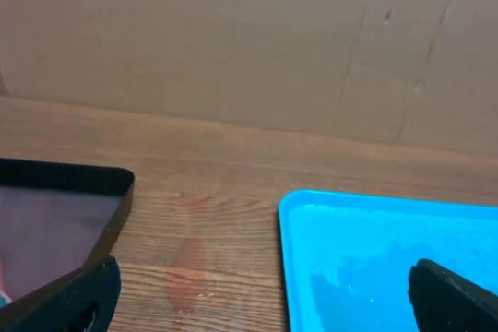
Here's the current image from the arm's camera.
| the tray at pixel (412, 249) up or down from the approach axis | down |
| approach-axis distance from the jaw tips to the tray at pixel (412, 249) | 208 mm |
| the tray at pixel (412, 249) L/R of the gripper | right |
